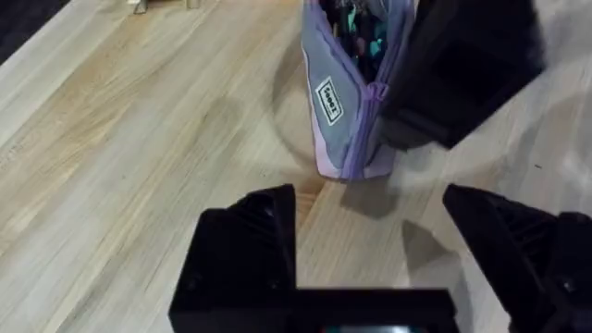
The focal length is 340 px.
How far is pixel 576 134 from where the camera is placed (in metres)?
0.329

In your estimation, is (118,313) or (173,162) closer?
(118,313)

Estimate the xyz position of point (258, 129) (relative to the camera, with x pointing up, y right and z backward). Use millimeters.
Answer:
(42, -36, -349)

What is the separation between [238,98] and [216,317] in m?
0.295

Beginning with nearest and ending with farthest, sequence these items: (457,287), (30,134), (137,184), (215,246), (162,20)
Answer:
1. (215,246)
2. (457,287)
3. (137,184)
4. (30,134)
5. (162,20)

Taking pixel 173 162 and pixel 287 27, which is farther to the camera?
pixel 287 27

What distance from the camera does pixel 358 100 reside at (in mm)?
257

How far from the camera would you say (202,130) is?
35.1cm

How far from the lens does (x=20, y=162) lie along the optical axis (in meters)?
0.347

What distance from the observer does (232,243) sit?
12.3cm

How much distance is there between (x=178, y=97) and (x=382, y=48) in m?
0.222

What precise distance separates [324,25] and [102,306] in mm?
306

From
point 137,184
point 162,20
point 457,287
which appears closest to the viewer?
point 457,287

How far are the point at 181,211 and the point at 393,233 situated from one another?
0.196 m

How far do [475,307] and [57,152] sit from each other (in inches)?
16.54

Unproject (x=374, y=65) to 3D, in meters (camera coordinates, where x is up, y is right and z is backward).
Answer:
(0.105, 0.081, -0.337)

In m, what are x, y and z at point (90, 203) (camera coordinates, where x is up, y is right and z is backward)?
(-0.032, -0.196, -0.325)

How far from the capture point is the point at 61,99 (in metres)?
0.376

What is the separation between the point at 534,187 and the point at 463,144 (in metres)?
0.071

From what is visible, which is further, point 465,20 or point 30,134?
point 30,134

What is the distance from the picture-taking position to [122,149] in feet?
1.139

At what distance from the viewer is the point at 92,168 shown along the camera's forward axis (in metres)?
0.339

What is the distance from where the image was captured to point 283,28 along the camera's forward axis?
402 mm
